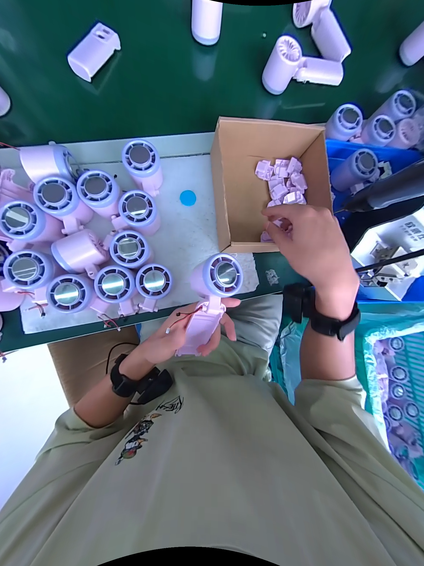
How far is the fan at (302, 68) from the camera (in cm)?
36.1
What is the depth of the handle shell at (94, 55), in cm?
32.3
